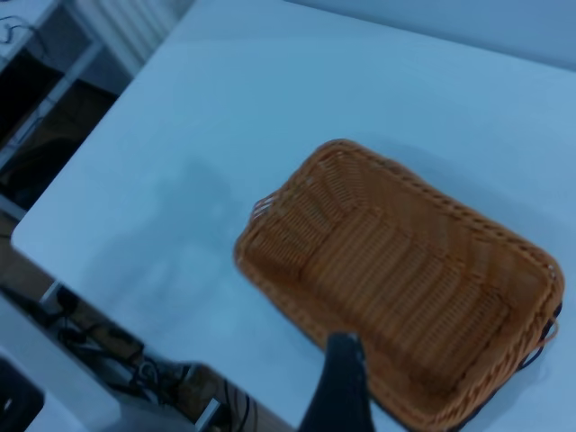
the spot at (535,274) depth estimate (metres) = 0.496
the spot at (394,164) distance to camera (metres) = 0.593
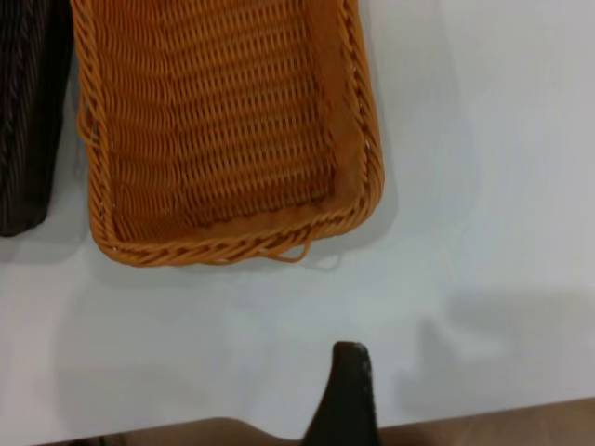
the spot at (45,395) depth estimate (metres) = 0.461
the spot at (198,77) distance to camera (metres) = 0.469
